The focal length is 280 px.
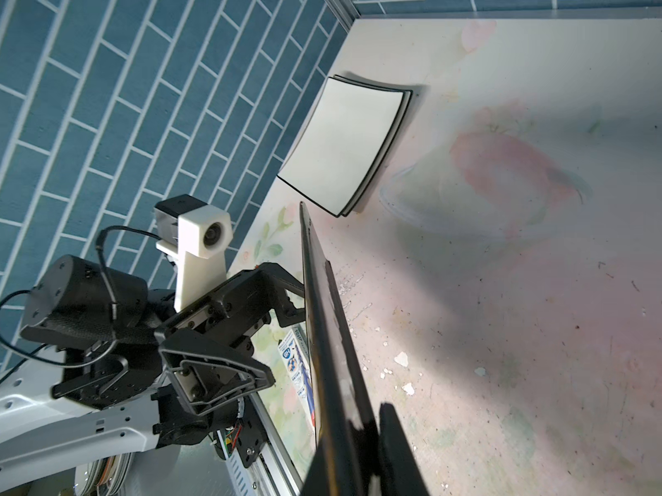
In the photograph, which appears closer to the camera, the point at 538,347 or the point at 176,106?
the point at 538,347

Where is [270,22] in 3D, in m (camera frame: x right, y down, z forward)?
(-0.118, -0.427, 0.600)

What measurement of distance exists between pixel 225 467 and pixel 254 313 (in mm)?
453

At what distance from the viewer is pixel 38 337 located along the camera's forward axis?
223mm

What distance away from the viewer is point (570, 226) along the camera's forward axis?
281mm

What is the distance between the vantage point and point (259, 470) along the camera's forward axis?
1.571ft

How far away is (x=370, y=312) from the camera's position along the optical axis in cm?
42.3

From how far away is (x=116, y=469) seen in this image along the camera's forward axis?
0.763 meters

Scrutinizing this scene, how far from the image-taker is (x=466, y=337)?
323 mm

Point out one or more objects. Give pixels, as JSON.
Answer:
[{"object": "plate", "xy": [324, 322]}]

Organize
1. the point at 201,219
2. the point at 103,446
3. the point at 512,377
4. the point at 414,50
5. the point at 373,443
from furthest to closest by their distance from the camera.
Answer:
the point at 414,50, the point at 103,446, the point at 512,377, the point at 201,219, the point at 373,443

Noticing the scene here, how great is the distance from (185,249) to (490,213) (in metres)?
0.336

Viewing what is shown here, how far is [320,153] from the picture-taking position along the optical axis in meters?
0.557

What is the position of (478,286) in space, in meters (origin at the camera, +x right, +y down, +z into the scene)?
(0.184, 0.045, 0.328)

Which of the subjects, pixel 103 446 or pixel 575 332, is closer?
pixel 575 332

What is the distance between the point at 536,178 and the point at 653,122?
0.107m

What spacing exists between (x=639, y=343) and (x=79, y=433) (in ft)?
2.122

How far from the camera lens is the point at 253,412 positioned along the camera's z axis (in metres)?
0.517
